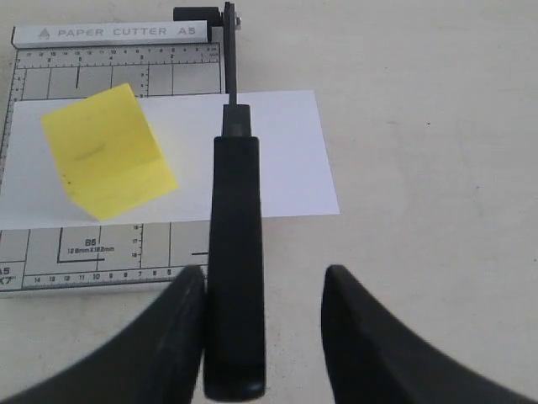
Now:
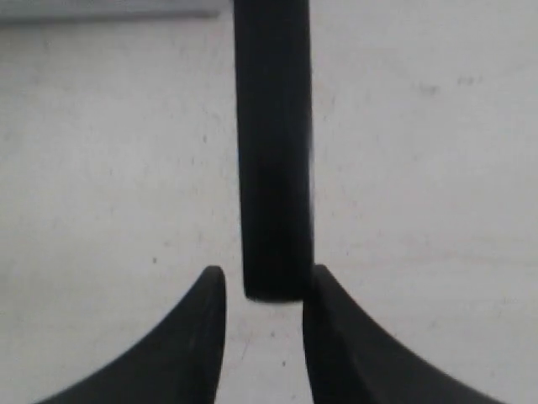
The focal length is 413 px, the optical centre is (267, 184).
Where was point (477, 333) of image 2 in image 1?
out of view
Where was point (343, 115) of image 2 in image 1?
[284, 346]
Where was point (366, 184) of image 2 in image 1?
[298, 387]
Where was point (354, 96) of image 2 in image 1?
[290, 335]
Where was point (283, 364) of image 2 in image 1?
out of view
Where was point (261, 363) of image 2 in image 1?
out of view
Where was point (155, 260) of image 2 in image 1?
out of view
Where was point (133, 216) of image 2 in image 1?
out of view
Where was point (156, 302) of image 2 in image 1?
out of view
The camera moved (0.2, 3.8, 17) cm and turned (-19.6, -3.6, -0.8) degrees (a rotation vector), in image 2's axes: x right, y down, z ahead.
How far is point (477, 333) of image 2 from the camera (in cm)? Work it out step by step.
Same point in image 1: out of view, so can't triangulate
Depth by eye ≈ 16.2 cm
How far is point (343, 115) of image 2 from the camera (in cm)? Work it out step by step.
Same point in image 1: (284, 346)
Lens distortion: small
Without the rotation = (284, 346) rotated by (19.6, 3.6, 0.8) degrees = (307, 198)
Parallax in y = 198 − 115 = 83 px
Pixels from centre = 198 − 184 = 14 px
Depth = (focal length × move down − pixels from centre × move ahead) / parallax = (413 × 3.8 − 14 × 17) / 83 = (1569.4 − 238) / 83 = 1331.4 / 83 = 16.0 cm
